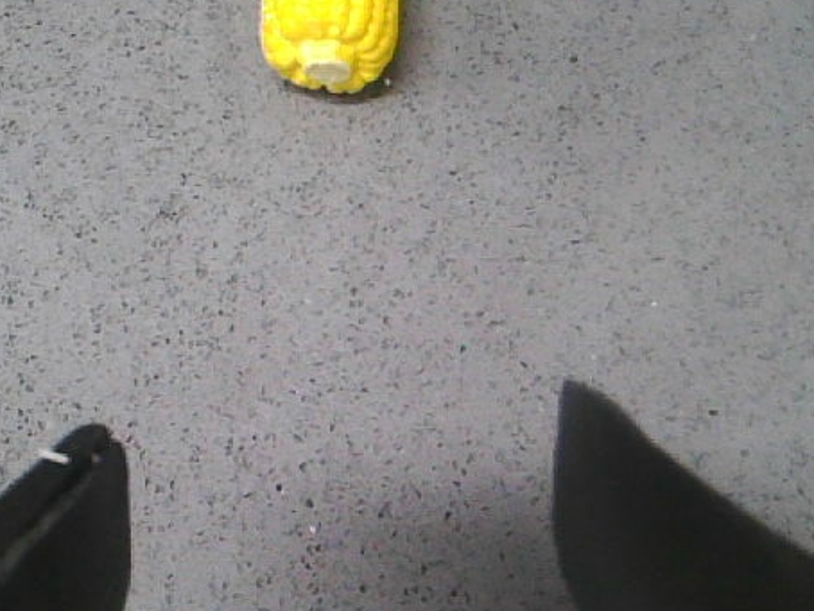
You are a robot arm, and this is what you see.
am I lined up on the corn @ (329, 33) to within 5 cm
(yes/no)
Yes.
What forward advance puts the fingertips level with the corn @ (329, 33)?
Around 21.5 cm.
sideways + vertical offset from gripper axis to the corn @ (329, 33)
Left by 0.5 cm and up by 3.1 cm.
